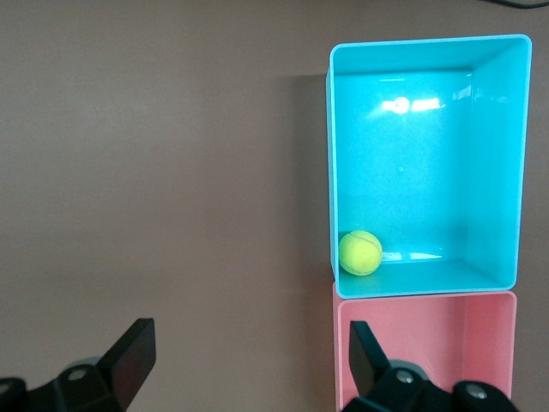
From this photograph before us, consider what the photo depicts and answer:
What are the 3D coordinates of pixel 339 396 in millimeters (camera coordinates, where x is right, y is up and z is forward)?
(98, -297, 516)

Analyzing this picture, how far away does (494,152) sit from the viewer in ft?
1.508

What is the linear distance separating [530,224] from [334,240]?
0.341 m

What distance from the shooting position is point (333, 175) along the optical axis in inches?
16.32

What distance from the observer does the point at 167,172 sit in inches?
20.14

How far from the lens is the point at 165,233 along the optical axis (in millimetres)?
526

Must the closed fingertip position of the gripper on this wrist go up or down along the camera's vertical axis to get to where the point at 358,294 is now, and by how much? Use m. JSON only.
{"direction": "down", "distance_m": 0.059}

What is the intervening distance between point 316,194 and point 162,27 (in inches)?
13.11

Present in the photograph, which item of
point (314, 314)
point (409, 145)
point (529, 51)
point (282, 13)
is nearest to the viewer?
point (529, 51)

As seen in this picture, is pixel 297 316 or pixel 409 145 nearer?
pixel 409 145

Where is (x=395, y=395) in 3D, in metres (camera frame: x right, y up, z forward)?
(0.035, -0.055, 0.096)

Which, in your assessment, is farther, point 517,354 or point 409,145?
point 517,354

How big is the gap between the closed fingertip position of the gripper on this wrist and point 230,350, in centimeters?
44.0

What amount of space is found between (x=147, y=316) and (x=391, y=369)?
20.53 inches

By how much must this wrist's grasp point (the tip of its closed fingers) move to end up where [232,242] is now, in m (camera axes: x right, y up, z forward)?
(-0.059, 0.004, 0.365)

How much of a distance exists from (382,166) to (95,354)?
0.566 m

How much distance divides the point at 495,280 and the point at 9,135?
747 mm

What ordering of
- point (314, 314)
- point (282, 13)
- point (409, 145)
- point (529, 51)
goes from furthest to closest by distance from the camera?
point (314, 314)
point (409, 145)
point (282, 13)
point (529, 51)

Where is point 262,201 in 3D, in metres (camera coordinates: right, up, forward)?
(-0.021, 0.009, 0.518)

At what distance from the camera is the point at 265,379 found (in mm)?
567

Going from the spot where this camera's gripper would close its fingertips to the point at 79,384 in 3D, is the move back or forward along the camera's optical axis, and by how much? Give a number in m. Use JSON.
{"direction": "back", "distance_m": 0.063}

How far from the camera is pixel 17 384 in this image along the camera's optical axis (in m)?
0.106

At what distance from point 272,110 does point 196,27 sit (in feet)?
0.525

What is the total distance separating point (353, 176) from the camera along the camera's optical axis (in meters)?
0.518

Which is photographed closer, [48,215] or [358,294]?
[358,294]

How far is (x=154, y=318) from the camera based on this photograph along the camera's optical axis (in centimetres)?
54.9

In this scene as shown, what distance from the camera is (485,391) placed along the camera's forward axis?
0.094 meters
